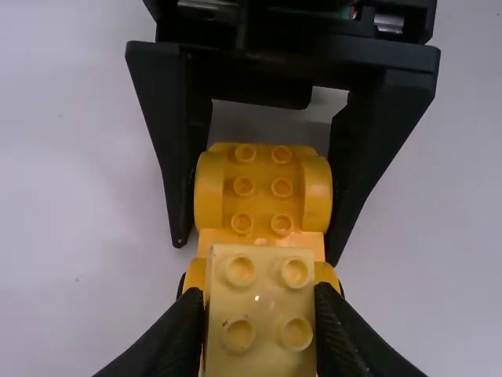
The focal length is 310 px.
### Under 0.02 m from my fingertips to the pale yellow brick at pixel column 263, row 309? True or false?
True

